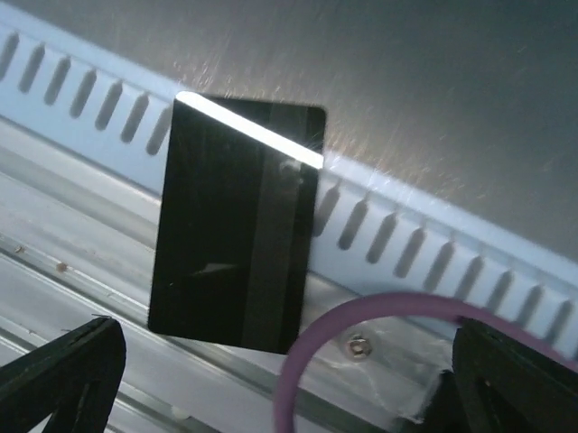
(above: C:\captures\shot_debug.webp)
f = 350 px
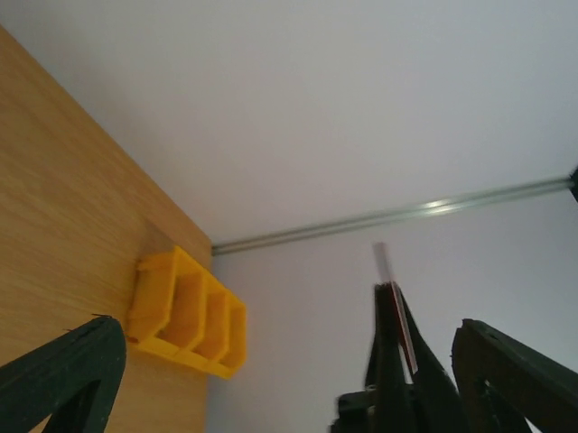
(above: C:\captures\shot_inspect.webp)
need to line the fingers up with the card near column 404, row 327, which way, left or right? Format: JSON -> {"estimate": "right"}
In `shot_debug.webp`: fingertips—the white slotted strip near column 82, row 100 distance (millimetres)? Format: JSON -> {"estimate_mm": 112}
